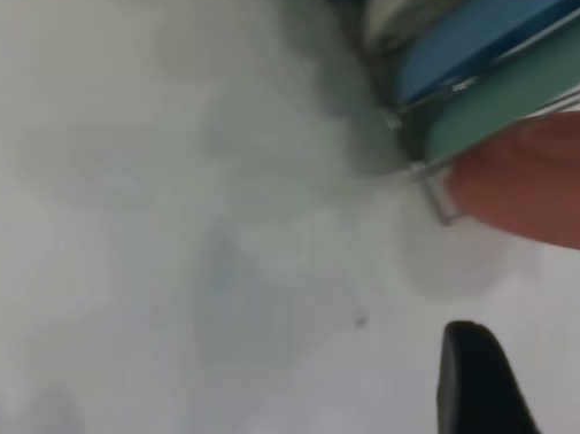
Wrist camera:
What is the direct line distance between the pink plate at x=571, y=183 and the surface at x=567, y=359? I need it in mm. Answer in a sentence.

The pink plate at x=571, y=183 and the surface at x=567, y=359 are 209 millimeters apart.

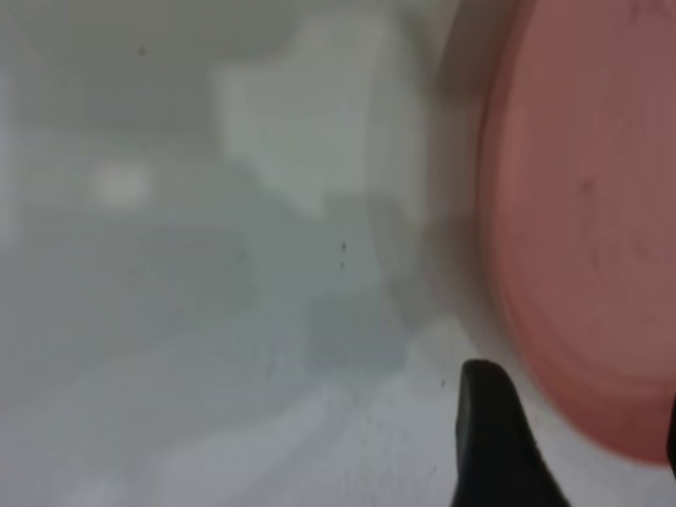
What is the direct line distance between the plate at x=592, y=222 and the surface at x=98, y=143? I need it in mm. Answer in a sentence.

The plate at x=592, y=222 and the surface at x=98, y=143 are 143 millimeters apart.

